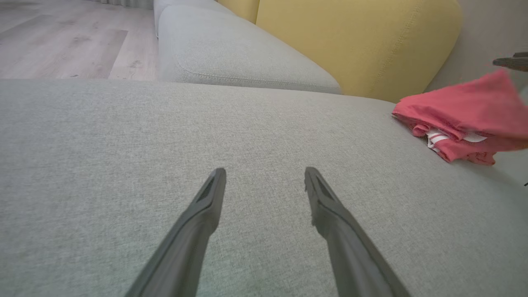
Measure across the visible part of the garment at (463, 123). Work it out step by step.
Physical span ≈ 14.4 cm
Endpoints: (453, 86), (475, 163)
Span in the image = √((475 - 453)² + (163 - 86)²) = 80 px
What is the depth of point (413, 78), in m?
0.667
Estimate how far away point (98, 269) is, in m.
0.105
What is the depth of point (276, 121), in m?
0.264
